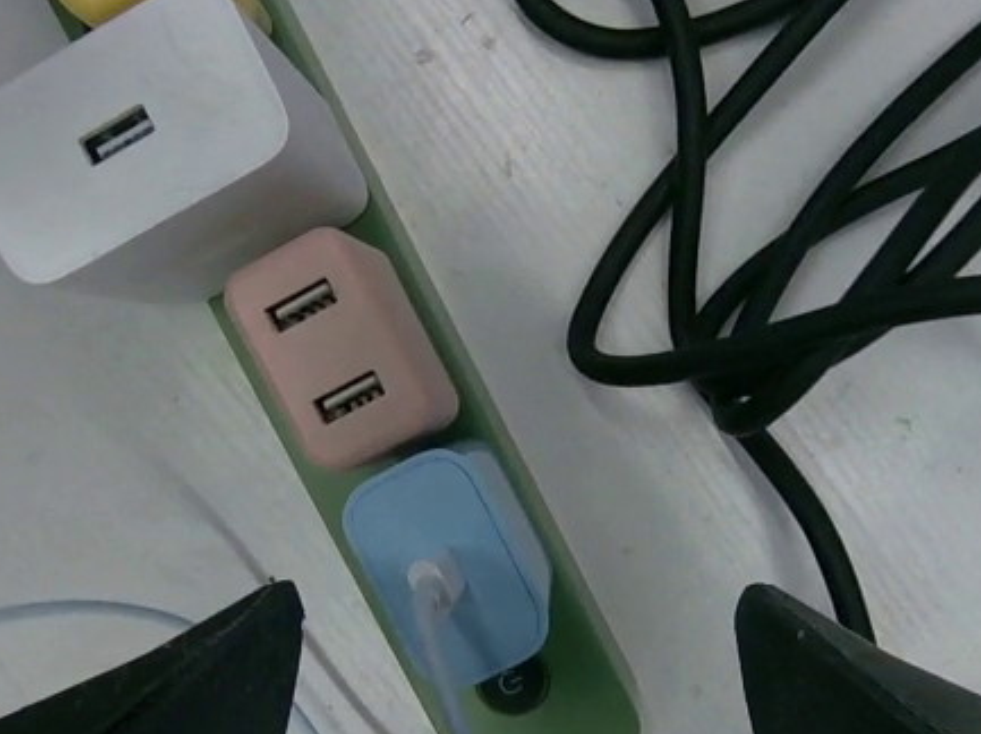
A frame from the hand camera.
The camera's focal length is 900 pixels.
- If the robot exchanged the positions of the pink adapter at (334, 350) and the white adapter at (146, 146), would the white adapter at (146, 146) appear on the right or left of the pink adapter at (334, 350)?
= right
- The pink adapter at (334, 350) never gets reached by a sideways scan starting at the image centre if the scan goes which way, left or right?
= right
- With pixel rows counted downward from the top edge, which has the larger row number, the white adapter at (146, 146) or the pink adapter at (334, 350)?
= the pink adapter
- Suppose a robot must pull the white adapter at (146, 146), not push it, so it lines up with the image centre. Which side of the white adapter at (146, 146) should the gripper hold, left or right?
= right
